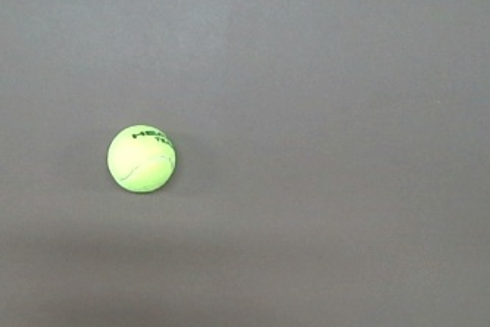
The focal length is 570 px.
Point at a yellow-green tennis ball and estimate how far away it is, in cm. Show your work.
Position in the image: (140, 159)
Edges: (108, 159), (175, 159)
Apparent size = 175 - 108 = 67 px
Actual size: about 6.5 cm
Depth = focal length * actual size / apparent size = 570 * 6.5 / 67 = 55.3 cm
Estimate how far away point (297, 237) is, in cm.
61.0
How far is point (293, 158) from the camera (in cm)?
59.5
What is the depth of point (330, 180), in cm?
59.9
